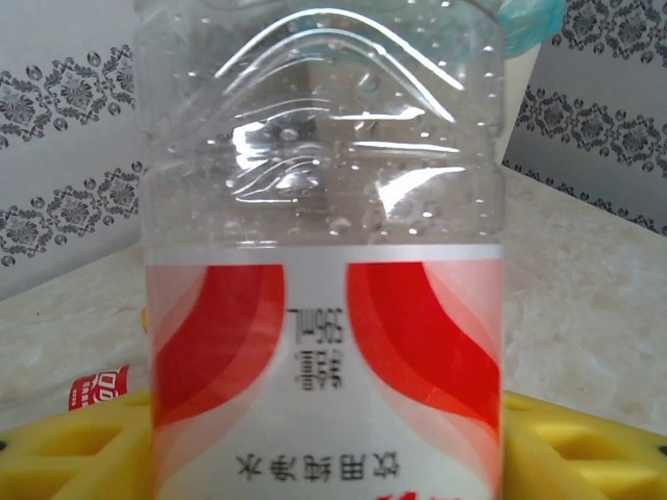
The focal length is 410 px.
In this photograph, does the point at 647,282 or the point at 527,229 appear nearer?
the point at 647,282

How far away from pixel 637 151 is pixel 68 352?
76.6 cm

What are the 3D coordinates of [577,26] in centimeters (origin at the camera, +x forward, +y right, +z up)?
(55.8, 34.6, 31.2)

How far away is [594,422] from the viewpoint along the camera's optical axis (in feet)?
0.23

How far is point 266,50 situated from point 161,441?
0.06m

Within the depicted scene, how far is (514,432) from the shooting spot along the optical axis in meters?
0.07

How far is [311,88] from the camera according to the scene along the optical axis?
0.07 m

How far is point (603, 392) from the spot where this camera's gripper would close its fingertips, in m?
0.39

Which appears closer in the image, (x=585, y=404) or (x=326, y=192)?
(x=326, y=192)

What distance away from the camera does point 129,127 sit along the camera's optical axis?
1.642 ft

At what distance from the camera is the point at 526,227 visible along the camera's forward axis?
1.806 ft

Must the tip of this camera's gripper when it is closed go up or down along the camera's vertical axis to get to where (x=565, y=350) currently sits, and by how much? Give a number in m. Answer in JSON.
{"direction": "down", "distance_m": 0.063}

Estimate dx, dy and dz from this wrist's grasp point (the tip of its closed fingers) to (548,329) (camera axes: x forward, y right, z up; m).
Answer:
(0.331, 0.231, -0.045)

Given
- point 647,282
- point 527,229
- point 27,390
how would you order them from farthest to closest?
1. point 527,229
2. point 647,282
3. point 27,390

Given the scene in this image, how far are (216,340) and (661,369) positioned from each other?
47.7 cm

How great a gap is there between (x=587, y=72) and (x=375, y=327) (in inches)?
27.05

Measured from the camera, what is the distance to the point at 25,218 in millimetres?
478

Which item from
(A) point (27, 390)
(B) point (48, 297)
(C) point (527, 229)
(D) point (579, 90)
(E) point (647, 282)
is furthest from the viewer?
(D) point (579, 90)

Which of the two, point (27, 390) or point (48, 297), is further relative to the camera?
point (48, 297)

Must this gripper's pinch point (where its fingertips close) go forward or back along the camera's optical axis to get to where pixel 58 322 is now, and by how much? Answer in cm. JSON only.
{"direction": "forward", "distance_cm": 37.3}

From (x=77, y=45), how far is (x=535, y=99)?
2.089ft

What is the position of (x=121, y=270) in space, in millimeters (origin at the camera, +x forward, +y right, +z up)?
(527, -265, -22)

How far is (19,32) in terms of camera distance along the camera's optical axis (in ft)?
1.30

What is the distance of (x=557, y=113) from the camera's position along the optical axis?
2.073 feet

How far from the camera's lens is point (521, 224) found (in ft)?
1.82

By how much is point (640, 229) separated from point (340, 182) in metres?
0.63

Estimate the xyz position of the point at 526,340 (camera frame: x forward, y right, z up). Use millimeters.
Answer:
(416, 204, -88)
